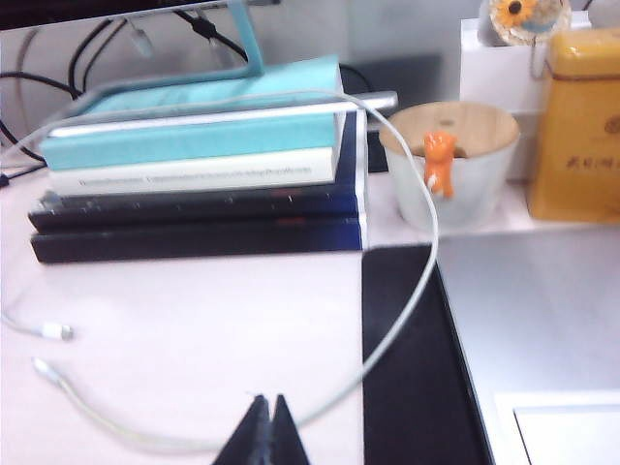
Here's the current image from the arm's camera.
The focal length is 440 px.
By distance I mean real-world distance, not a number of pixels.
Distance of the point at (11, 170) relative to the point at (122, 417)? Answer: Approximately 19.4 inches
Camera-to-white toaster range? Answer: This image doesn't seem to have a white toaster in it.
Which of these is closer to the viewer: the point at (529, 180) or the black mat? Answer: The black mat
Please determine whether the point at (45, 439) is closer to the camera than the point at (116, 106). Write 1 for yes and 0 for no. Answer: 1
